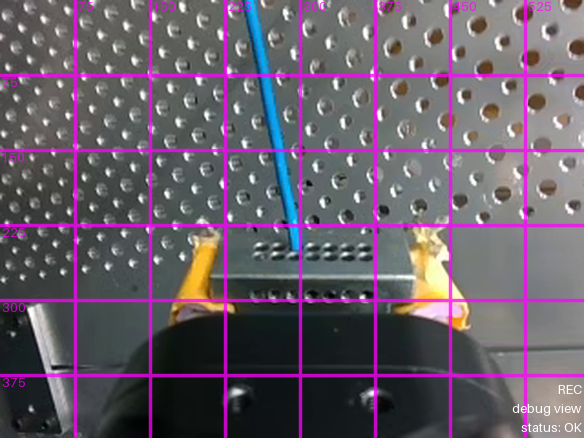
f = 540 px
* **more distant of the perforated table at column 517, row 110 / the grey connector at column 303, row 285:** the perforated table
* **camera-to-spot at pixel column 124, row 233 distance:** 0.36 m
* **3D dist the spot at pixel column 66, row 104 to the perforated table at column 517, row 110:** 0.27 m
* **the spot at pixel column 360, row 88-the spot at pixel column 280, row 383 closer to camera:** the spot at pixel column 280, row 383
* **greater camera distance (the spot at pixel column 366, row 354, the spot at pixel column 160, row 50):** the spot at pixel column 160, row 50
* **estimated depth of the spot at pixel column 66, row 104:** 0.35 m
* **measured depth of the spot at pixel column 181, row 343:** 0.08 m
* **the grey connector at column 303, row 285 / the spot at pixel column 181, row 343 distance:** 0.03 m
